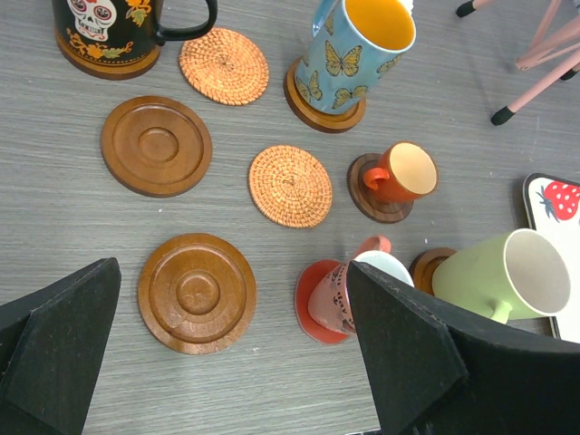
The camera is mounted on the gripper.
- To carry something from the green mug at 504,278 over to the orange cup, which direction in the camera image does the arm travel, left or right?
- Left.
- Facing the camera, which way do I nudge the green mug at 504,278 so it gets nearer the pink mug at 328,307, my right or left?
- Right.
